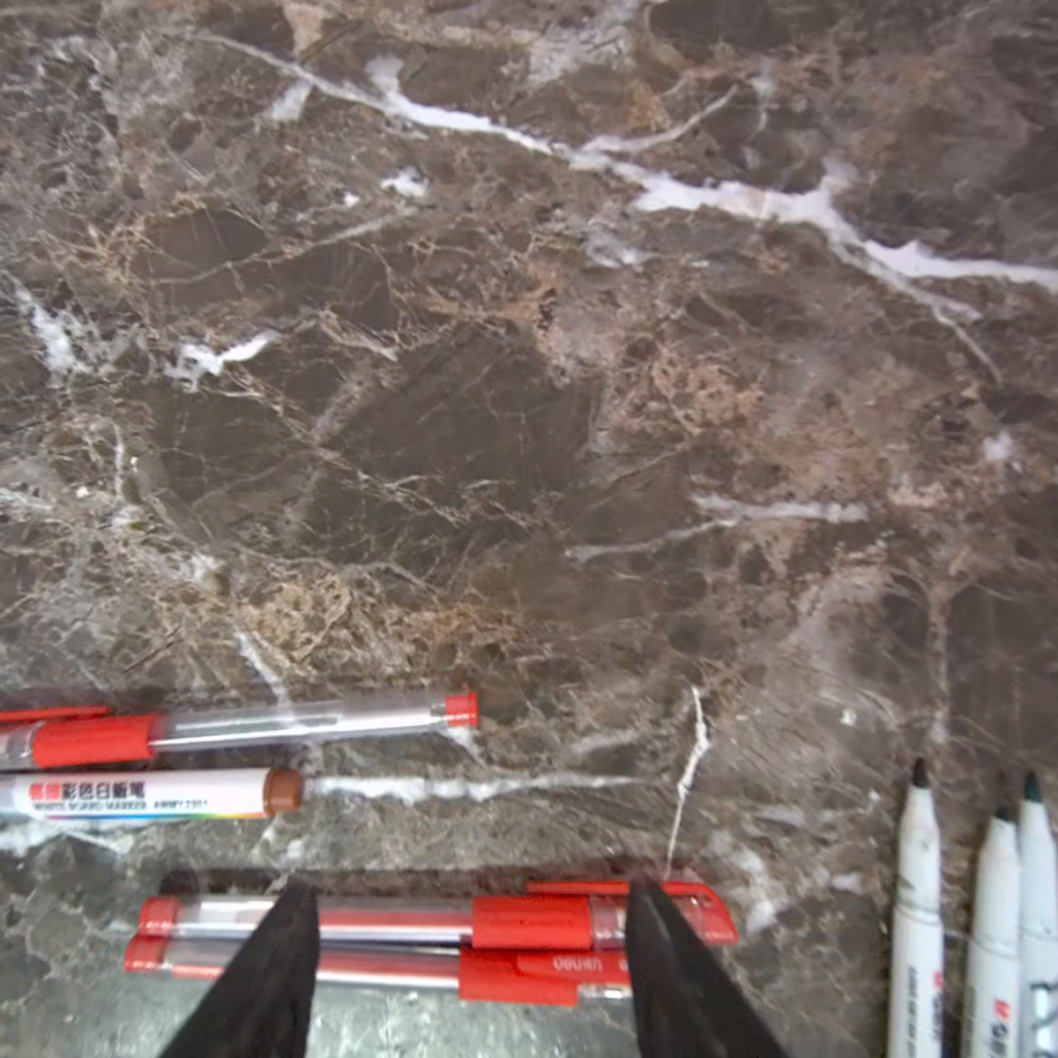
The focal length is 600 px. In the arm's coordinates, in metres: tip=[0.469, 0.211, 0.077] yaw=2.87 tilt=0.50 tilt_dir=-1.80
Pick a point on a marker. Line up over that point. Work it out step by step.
Marker: at (918, 931)
Where the gripper would land: (468, 739)
Error right in the picture ≈ 0.110 m
Error up in the picture ≈ -0.041 m
Picture right, in the arm's axes = (cos(yaw), sin(yaw)) = (cos(2.87), sin(2.87)) = (-0.963, 0.268)
Picture up, in the arm's axes = (-sin(yaw), cos(yaw)) = (-0.268, -0.963)
Move = error right * picture right + error up * picture up = 0.110 * (-0.963, 0.268) + (-0.041) * (-0.268, -0.963) = (-0.095, 0.069) m
New position = tip + move = (0.469, 0.211) + (-0.095, 0.069) = (0.374, 0.280) m
Distance to move = sqrt((-0.095)^2 + 0.069^2) = 0.117 m
Lined up before moving (within 0.02 m)? 0.117 >= 0.02, so no
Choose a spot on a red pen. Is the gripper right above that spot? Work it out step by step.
Red pen: at (25, 740)
Where the gripper would land: (468, 739)
Error right in the picture ≈ -0.113 m
Error up in the picture ≈ 0.003 m
Picture right, in the arm's axes = (cos(yaw), sin(yaw)) = (cos(2.87), sin(2.87)) = (-0.963, 0.268)
Picture up, in the arm's axes = (-sin(yaw), cos(yaw)) = (-0.268, -0.963)
Move = error right * picture right + error up * picture up = -0.113 * (-0.963, 0.268) + 0.003 * (-0.268, -0.963) = (0.108, -0.033) m
New position = tip + move = (0.469, 0.211) + (0.108, -0.033) = (0.577, 0.178) m
Distance to move = sqrt(0.108^2 + (-0.033)^2) = 0.113 m
Lined up (within 0.02 m)? 0.113 >= 0.02, so no
